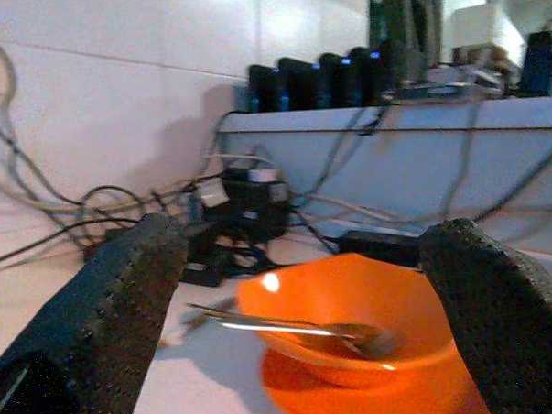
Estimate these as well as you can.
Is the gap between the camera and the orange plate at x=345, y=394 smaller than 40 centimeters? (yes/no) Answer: Yes.
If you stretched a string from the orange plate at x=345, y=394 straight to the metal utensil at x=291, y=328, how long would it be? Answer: Approx. 6.4 centimeters.
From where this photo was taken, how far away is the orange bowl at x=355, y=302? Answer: Approx. 37.4 centimeters.
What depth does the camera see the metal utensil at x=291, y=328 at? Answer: Approx. 28.3 centimeters.
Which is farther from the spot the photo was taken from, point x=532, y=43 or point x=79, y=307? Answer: Point x=532, y=43.
